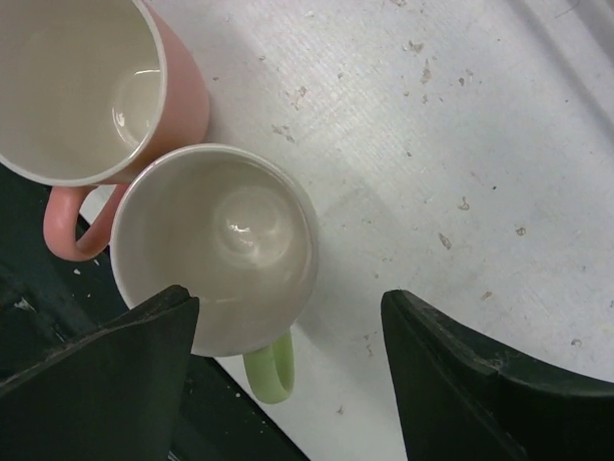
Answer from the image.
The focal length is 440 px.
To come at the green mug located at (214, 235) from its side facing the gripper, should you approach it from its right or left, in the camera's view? right
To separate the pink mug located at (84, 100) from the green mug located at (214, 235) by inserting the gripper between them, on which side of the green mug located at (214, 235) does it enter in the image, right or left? left
